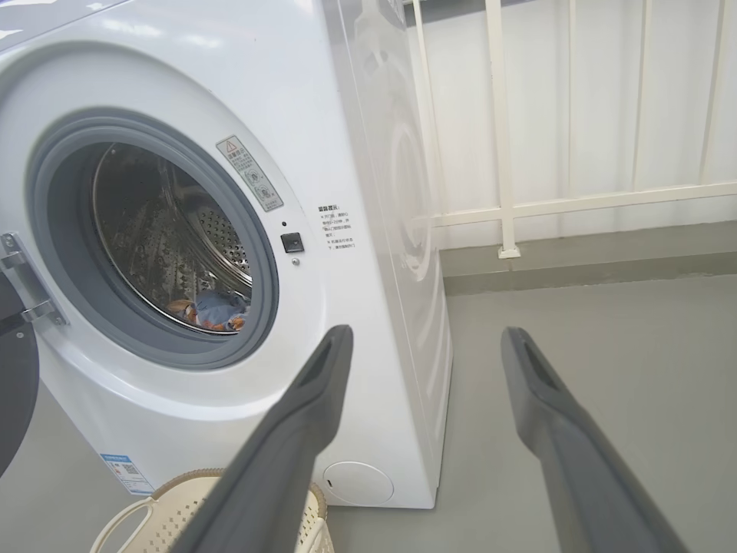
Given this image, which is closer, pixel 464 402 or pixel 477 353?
pixel 464 402

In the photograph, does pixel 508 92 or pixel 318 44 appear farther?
pixel 508 92

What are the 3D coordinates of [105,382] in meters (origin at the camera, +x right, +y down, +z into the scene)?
(-0.402, 0.164, 0.614)

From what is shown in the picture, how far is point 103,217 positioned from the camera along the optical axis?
2.037ft

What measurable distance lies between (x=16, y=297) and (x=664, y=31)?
60.72 inches

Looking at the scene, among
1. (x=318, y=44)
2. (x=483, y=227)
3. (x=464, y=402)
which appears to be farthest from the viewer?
(x=483, y=227)

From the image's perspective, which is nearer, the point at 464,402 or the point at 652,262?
the point at 464,402

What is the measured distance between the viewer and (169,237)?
0.858m

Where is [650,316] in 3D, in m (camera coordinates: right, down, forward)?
(0.745, 0.102, 0.911)

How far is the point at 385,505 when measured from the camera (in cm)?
58.5

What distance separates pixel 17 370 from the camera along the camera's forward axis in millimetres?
547

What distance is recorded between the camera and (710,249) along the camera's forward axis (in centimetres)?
100.4

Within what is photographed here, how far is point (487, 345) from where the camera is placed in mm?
969

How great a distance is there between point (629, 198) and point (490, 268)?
48.8 cm

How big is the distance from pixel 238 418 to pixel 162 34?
0.468m

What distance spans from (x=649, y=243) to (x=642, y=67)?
518 millimetres

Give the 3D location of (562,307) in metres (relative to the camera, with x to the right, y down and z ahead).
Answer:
(0.567, 0.090, 1.051)

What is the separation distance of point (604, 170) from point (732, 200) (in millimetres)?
443

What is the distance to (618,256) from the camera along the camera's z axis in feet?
3.617

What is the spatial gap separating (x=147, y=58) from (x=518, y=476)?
74.3cm

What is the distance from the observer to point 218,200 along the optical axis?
17.46 inches

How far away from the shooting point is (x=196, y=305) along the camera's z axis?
721 mm

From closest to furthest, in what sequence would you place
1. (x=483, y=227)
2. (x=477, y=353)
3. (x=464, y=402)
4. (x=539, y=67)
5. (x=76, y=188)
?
(x=76, y=188), (x=464, y=402), (x=477, y=353), (x=539, y=67), (x=483, y=227)
